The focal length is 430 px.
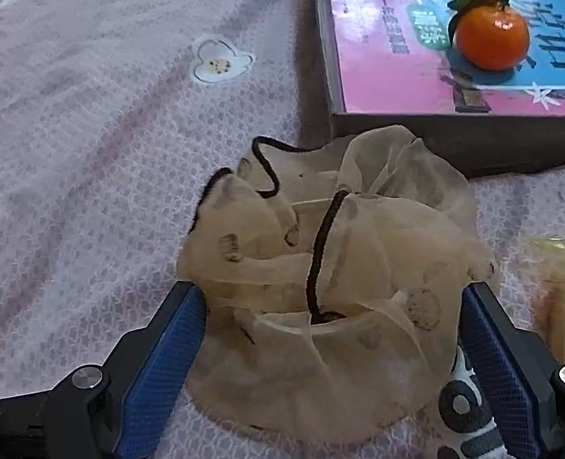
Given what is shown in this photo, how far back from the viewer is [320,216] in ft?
0.36

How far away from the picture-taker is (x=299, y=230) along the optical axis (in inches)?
4.32

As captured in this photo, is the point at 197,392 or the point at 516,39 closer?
the point at 197,392

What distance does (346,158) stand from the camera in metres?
0.13

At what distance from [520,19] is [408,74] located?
2.67 inches

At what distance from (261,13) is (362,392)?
0.676 ft

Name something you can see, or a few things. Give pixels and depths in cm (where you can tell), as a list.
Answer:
- beige mesh scrunchie (343,248)
- dark tray (519,150): 14.9 cm

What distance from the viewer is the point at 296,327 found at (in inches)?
4.04

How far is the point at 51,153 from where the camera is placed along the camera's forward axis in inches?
6.79

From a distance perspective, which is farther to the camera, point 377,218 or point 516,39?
point 516,39

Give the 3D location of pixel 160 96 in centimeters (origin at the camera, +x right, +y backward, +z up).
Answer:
(-5.7, -18.8, 6.0)

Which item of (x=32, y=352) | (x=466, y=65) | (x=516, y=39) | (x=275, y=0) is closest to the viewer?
(x=32, y=352)

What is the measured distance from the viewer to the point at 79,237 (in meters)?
0.15

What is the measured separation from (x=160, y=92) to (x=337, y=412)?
15.5cm

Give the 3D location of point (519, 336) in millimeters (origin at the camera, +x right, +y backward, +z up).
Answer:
(51, -84, -25)

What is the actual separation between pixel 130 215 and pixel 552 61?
0.23 metres

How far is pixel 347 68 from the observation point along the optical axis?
7.76 inches

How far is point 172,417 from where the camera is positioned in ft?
0.38
